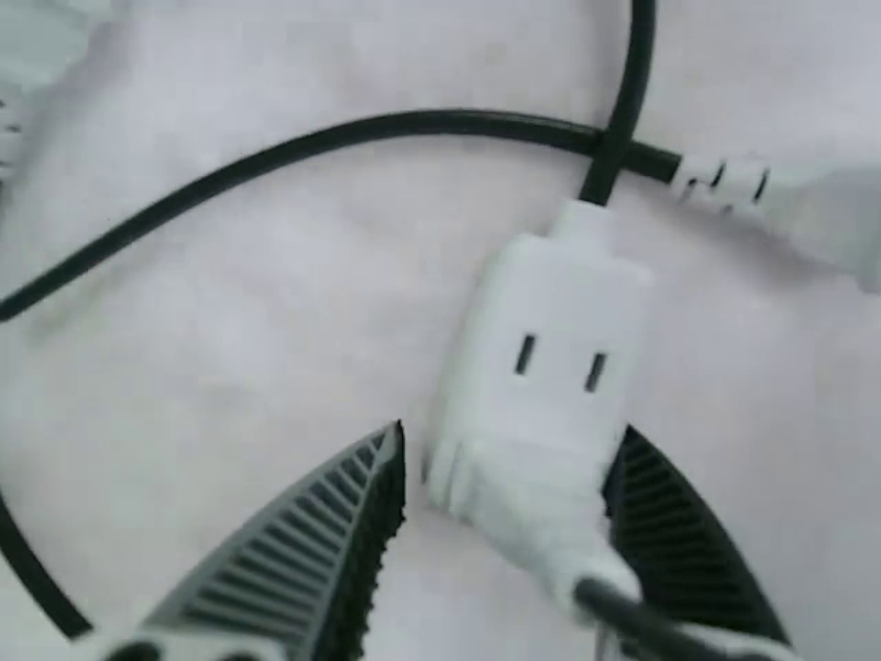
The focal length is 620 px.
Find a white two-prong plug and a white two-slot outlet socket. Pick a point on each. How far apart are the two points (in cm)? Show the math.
White two-prong plug: pixel (805, 207), depth ≈ 11.5 cm
White two-slot outlet socket: pixel (551, 379), depth ≈ 12.2 cm
Difference across the image ≈ 5.6 cm
Depth difference = 12.2 - 11.5 = 0.7 cm
Straight-line distance = √(difference across the image² + depth difference²) = √(5.6² + 0.7²) = 5.6 cm
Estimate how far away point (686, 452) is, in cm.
12.9
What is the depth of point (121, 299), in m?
0.129
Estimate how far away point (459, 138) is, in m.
0.119
